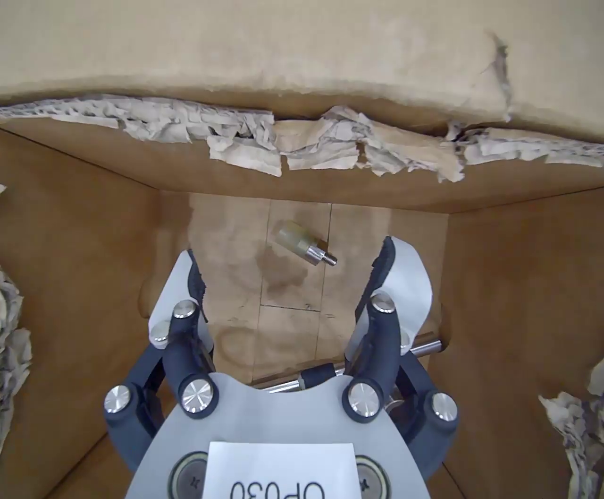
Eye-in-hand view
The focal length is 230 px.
### How far is the small threaded stud at pixel (302, 244) located from the box at pixel (86, 264) in mm? A rough figure will do.
161 millimetres

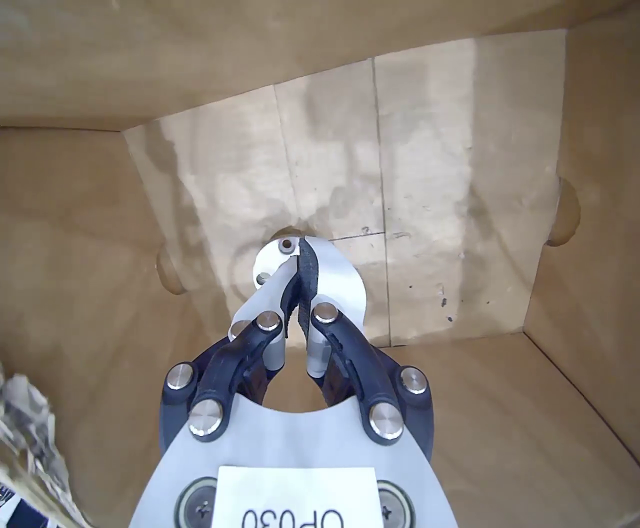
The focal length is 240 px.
### How far is the spot at (545, 389) located from the spot at (84, 225) in mm? A rough figure will do.
322 millimetres

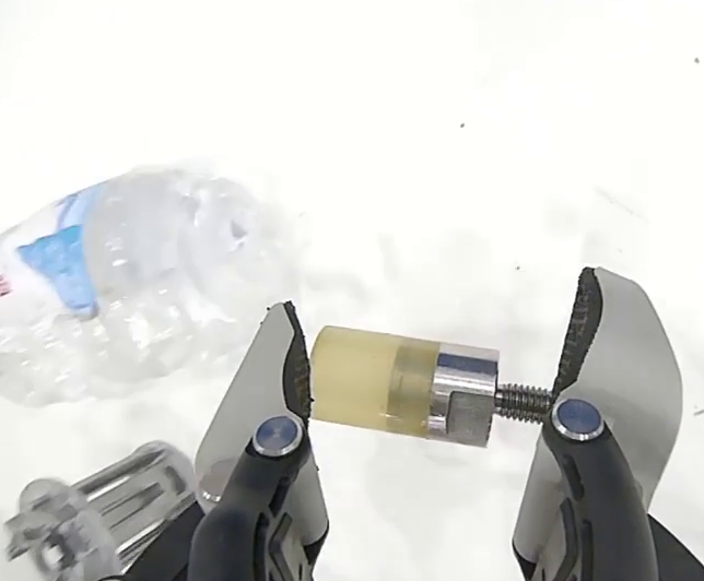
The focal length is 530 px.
### How far is the spot at (244, 438) located from the spot at (637, 525) in mm? A rough figure will do.
65 millimetres

